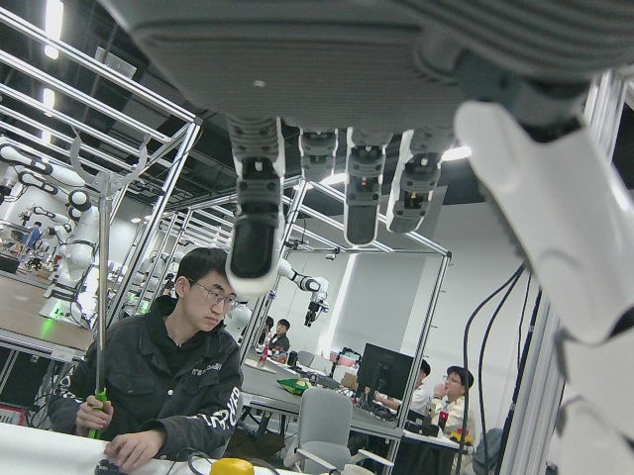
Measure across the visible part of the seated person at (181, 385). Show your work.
Physical size ~ 46.1 cm
Edge pixels: (120, 320), (230, 436)
Apparent size = sqrt((230 - 120)**2 + (436 - 320)**2) = 160 px
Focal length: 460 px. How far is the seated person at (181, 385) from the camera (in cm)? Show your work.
Distance = focal length * physical size / apparent size = 460 * 46.1 / 160 = 132.5 cm
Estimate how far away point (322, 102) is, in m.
0.092
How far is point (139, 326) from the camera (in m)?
1.327
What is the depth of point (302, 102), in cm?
9.2
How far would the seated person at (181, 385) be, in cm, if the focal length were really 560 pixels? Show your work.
Distance = focal length * physical size / apparent size = 560 * 46.1 / 160 = 161.3 cm
